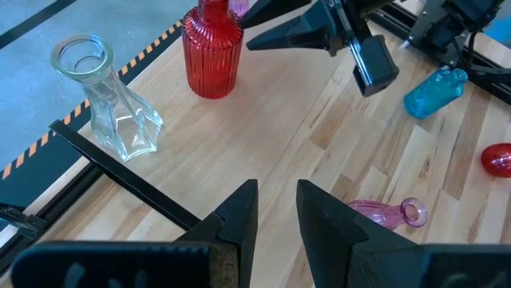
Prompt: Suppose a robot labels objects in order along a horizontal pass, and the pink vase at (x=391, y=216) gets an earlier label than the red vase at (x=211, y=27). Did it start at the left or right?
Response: Right.

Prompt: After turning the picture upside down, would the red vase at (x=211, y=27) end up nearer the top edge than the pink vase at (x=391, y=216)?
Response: No.

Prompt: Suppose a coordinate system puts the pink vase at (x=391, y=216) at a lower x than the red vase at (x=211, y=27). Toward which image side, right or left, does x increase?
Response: Left.

